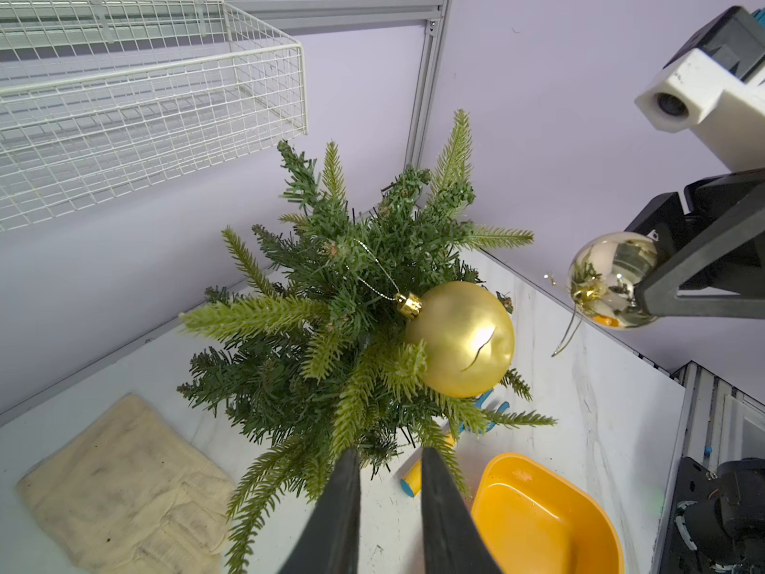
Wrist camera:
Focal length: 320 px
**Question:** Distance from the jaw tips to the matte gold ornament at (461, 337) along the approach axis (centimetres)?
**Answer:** 6.3

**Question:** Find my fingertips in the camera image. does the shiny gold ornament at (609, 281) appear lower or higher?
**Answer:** Higher.

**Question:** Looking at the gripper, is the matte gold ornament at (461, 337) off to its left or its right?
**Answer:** right

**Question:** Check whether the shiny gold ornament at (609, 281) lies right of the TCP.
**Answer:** Yes.

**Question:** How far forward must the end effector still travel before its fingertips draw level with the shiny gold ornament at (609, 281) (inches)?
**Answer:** 4.5

